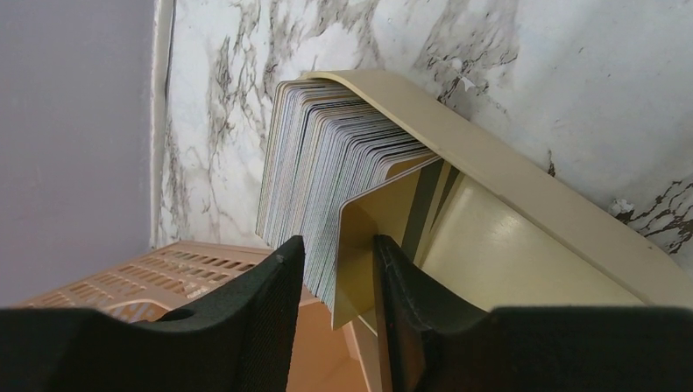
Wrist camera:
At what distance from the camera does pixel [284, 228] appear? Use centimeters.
Around 17.6 cm.
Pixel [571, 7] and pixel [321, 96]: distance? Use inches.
Best guess: 3.7 in.
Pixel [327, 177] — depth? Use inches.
Maybe 5.8 in.
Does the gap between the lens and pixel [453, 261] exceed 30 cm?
no
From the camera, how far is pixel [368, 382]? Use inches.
Depth: 8.0 in.
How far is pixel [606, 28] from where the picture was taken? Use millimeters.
Depth: 122 mm.
